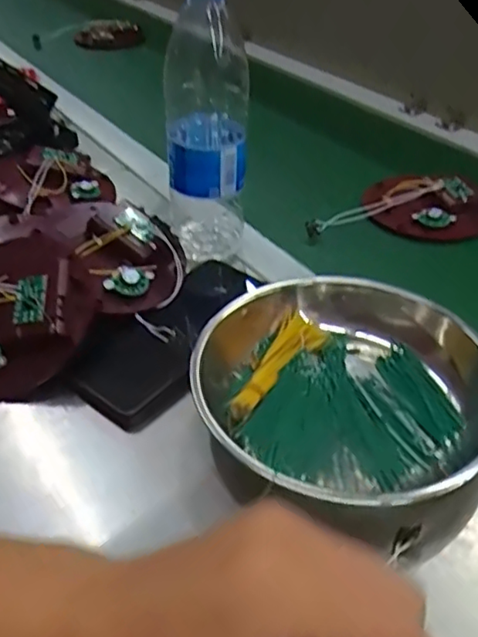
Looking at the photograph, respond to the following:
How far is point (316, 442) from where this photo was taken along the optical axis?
0.377m

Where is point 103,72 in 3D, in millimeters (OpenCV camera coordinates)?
(-240, -438, 1089)

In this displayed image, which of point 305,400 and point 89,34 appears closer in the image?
point 305,400

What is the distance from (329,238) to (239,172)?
12.0 centimetres

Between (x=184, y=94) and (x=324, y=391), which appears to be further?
(x=184, y=94)

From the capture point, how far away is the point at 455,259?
571 millimetres

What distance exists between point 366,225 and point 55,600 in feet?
1.450

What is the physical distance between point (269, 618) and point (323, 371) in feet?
0.823

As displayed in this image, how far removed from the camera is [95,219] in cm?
47.3

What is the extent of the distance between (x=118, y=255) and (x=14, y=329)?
10.2 cm

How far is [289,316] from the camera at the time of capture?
17.01 inches

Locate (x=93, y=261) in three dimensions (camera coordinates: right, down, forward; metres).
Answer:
(-0.110, -0.043, 0.463)

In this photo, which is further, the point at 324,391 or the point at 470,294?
the point at 470,294

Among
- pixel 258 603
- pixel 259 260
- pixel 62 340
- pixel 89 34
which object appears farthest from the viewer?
pixel 89 34

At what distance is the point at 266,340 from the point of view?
428mm

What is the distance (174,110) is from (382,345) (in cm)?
23.9

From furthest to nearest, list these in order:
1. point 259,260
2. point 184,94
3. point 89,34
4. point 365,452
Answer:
point 89,34 → point 259,260 → point 184,94 → point 365,452

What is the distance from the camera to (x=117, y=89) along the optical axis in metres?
1.132

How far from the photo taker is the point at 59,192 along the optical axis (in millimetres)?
579

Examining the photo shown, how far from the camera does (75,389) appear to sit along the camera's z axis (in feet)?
1.343

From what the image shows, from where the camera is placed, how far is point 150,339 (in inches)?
17.19

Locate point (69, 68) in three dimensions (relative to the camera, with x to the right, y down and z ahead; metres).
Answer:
(-0.297, -0.437, 1.069)

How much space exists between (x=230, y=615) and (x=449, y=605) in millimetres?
181
